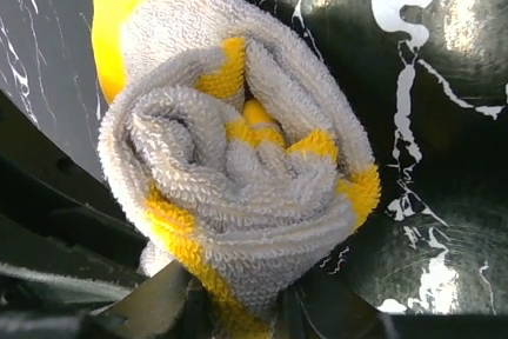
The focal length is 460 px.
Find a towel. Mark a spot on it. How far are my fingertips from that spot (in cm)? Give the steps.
Where the fingertips would meet: at (243, 234), depth ≈ 14.9 cm
Towel: at (235, 152), depth ≈ 11.2 cm
Forward = object depth − fingertip depth = 11.2 − 14.9 = -3.7 cm
Right of the fingertips ≈ -0.2 cm
Down from the fingertips ≈ -2.5 cm
Total distance = √(forward² + right² + down²) = √((-3.7)² + (-0.2)² + (-2.5)²) = 4.5 cm
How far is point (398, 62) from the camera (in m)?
0.12
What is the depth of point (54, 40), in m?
0.25
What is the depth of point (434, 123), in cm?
11.6
